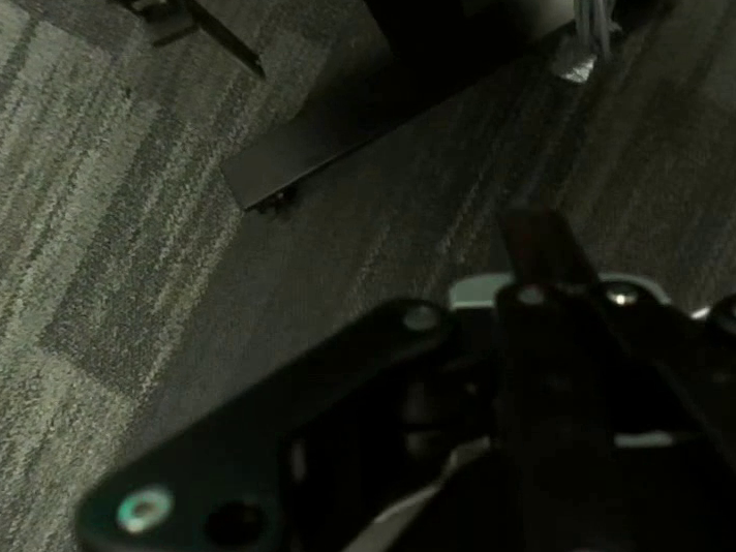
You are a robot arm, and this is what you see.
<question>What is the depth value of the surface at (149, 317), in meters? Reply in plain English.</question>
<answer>About 1.22 m.</answer>
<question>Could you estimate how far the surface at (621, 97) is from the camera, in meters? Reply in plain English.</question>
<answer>It's 1.09 m away.</answer>
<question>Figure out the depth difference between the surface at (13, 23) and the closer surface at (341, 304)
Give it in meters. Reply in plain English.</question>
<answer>0.20 m farther.</answer>
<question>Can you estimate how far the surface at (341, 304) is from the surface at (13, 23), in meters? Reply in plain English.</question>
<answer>My estimate is 0.77 m.</answer>
